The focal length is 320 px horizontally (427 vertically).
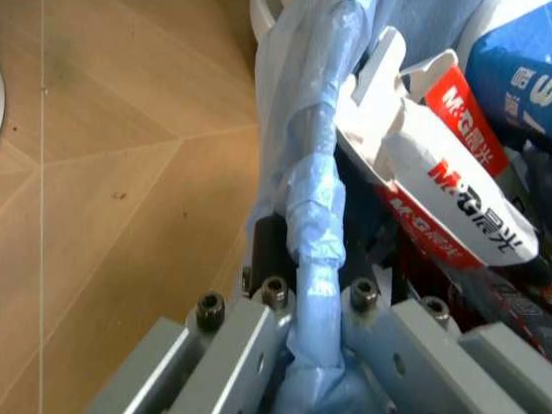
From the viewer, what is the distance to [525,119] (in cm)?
10.2

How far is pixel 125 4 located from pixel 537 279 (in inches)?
27.78

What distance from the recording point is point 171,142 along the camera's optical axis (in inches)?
20.06

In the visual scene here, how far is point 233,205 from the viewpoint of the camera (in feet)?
1.598

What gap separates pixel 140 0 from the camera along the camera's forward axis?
2.047ft

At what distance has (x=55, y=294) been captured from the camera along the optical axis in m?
0.388

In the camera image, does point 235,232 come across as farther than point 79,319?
Yes

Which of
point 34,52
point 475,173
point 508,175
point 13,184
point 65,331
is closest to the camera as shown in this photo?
point 475,173

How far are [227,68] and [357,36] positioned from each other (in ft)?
1.751

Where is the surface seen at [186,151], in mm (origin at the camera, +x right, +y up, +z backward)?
(-142, 67, -508)

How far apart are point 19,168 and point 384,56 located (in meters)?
0.516

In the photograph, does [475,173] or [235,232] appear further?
[235,232]

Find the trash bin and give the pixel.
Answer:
(301, 119)

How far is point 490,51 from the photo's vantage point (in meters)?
0.117

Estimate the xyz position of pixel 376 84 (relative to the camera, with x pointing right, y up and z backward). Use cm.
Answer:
(3.5, 3.2, -11.1)

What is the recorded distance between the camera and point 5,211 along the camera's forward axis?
415mm

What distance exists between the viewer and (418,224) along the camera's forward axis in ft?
0.339
